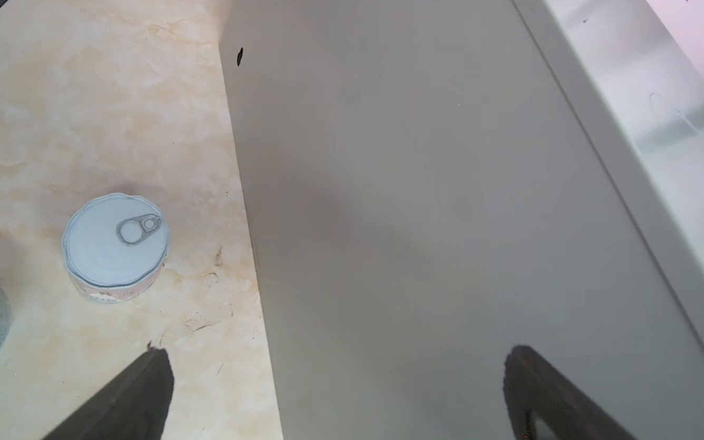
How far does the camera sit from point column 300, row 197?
11.7 in

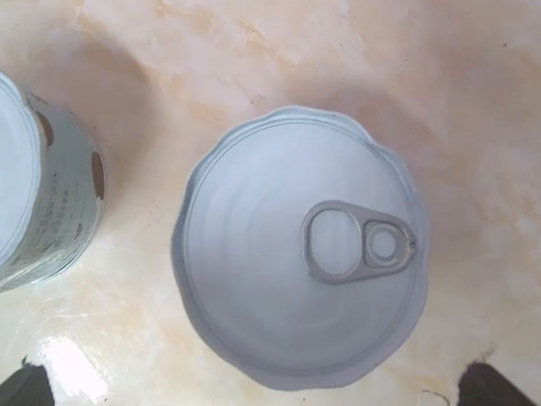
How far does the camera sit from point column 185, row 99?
7.4 in

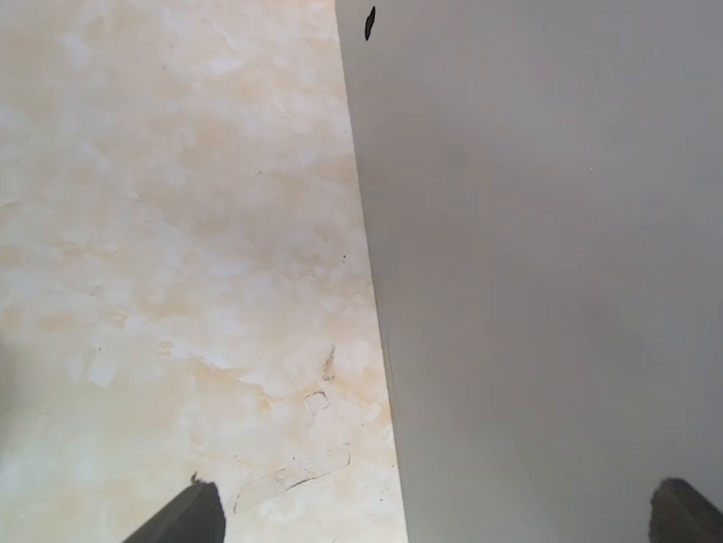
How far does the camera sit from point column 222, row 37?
13.7 in

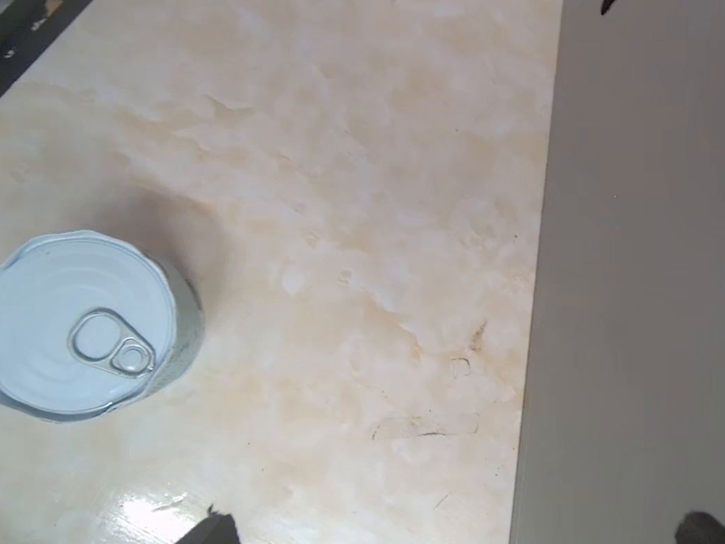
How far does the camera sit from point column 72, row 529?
10.5 in

